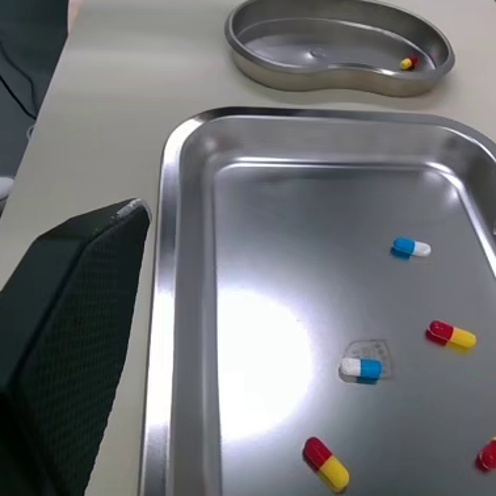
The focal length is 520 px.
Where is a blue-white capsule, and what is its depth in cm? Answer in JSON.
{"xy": [366, 369], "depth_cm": 22.9}
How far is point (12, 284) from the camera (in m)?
0.066
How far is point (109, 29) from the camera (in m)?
0.395
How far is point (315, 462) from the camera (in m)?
0.200
